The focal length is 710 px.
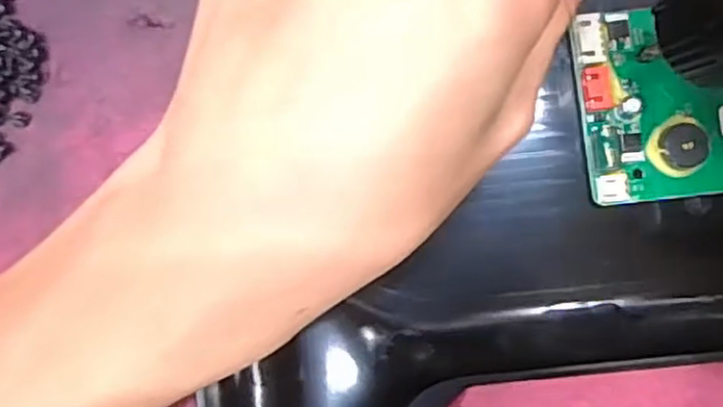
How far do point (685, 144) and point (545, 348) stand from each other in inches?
2.97

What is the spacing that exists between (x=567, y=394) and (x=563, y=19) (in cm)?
11.9

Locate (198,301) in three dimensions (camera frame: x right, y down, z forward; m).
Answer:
(-0.033, 0.019, 0.148)

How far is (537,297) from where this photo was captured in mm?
249

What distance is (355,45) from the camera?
125 mm

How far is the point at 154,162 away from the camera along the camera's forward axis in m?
0.158

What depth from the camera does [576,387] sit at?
22.2 cm

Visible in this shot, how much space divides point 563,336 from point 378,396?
60mm

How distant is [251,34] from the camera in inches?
5.45

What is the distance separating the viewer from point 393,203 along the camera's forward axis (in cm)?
13.8

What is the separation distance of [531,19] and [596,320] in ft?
0.427

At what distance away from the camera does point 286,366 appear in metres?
0.220

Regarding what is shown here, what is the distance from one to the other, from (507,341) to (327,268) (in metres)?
0.098

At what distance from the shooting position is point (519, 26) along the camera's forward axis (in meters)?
0.119

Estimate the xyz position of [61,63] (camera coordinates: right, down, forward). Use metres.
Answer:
(-0.098, -0.046, 0.237)

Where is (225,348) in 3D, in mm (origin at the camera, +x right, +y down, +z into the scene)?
(-28, 30, 156)

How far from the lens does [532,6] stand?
11.8 centimetres

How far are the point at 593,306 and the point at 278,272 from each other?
120 mm
